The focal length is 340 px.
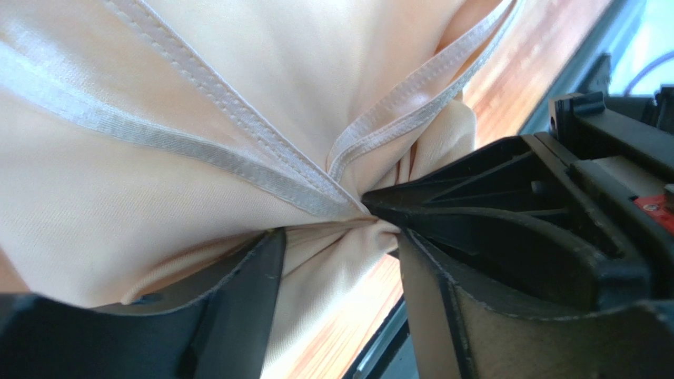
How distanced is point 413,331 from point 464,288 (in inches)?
1.75

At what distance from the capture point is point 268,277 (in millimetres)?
121

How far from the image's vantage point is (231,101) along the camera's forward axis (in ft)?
0.412

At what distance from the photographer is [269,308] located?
12.4 cm

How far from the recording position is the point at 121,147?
0.109 m

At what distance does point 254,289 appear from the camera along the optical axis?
0.332 ft

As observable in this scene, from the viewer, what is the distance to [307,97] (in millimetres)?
152

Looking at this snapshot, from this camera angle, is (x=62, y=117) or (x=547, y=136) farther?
(x=547, y=136)

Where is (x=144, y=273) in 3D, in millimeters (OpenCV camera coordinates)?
(-71, 29, 122)

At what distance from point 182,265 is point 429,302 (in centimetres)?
9.0

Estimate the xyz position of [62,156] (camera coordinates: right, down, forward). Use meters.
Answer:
(-0.083, -0.011, 0.101)

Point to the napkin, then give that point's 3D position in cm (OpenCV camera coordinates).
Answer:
(142, 181), at (-6.6, -0.4, 11.2)

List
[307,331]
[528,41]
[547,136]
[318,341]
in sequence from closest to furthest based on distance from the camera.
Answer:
[547,136]
[307,331]
[318,341]
[528,41]

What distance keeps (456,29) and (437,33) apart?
0.053ft

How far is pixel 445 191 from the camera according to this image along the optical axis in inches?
5.62

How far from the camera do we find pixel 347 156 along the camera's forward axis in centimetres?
16.4

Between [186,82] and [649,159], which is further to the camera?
[186,82]

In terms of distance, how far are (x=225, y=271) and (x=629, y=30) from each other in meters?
0.662
